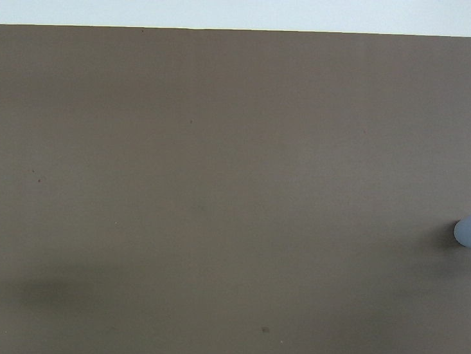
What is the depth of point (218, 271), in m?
0.842
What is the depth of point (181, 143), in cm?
87.0
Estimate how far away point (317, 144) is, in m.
0.873
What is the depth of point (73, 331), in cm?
83.8
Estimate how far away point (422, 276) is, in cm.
84.4
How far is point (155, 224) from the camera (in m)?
0.852
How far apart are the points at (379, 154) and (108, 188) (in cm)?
54.3
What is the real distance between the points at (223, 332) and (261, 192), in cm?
28.0
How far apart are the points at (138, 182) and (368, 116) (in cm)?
47.9
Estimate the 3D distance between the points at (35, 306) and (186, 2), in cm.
67.6
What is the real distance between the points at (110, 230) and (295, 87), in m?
0.468
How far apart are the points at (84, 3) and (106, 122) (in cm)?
25.0
